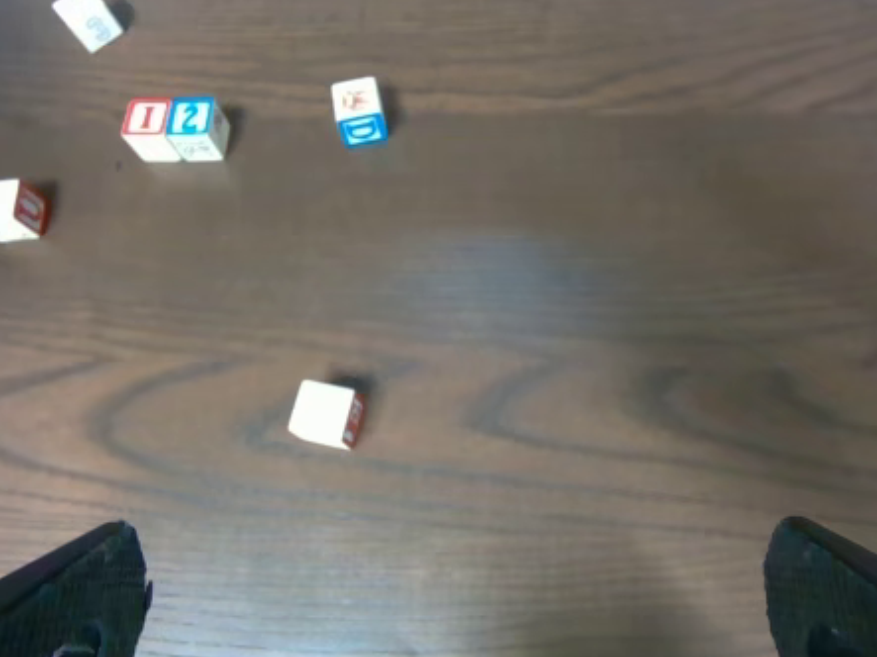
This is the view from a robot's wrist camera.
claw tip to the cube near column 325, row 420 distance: 266 mm
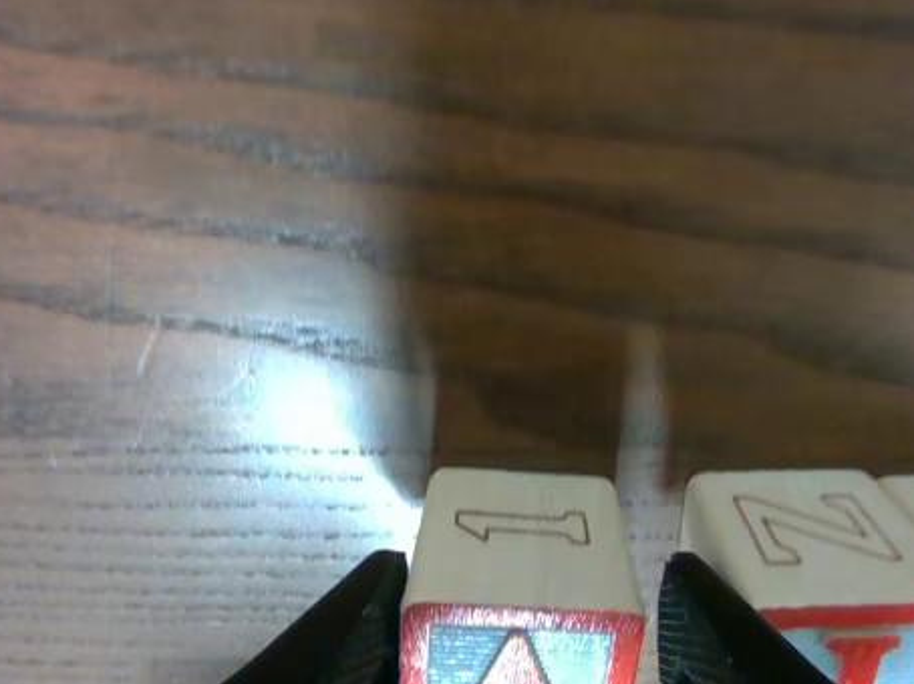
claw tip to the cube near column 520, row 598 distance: 18 mm
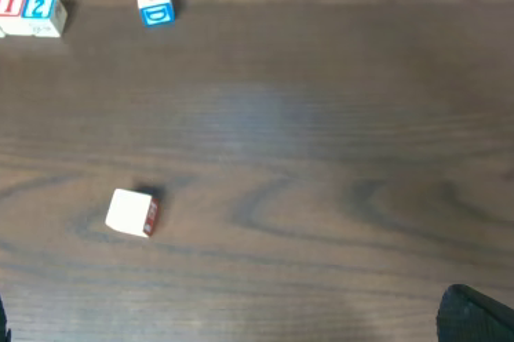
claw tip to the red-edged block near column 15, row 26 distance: 427 mm
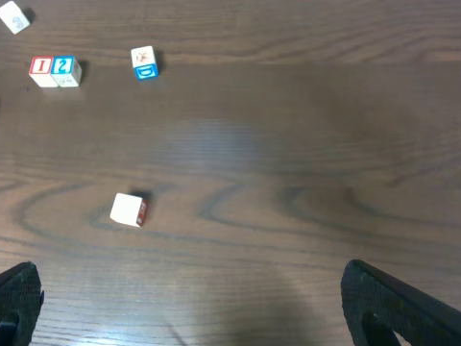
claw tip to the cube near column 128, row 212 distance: 266 mm
